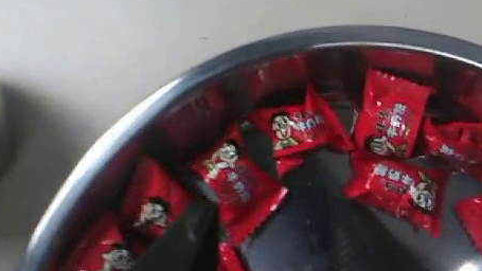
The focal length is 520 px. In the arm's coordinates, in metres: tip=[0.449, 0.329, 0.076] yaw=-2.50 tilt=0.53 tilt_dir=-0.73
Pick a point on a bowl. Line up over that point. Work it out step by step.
Bowl: at (81, 195)
Where the gripper would land: (298, 215)
Offset right in the image ≈ -0.071 m
Offset up in the image ≈ 0.007 m
Image right, in the arm's axes = (cos(yaw), sin(yaw)) = (cos(-2.50), sin(-2.50)) = (-0.801, -0.598)
Image up, in the arm's axes = (-sin(yaw), cos(yaw)) = (0.598, -0.801)
Move = offset right × image right + offset up × image up = -0.071 × (-0.801, -0.598) + 0.007 × (0.598, -0.801) = (0.061, 0.037) m
Goal = tip + move = (0.449, 0.329) + (0.061, 0.037) = (0.510, 0.366) m
Length of the move = √(0.061² + 0.037²) = 0.071 m
Lined up already (within 0.02 m)? 0.071 ≥ 0.02, so no
